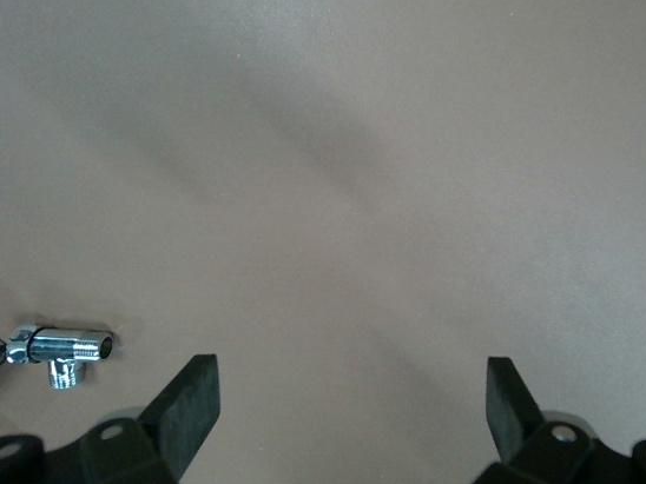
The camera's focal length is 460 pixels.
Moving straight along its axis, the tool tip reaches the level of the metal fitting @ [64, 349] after 4.9 inches.
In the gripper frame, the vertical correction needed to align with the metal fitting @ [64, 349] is 1.5 inches down.
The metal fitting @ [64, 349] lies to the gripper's left.
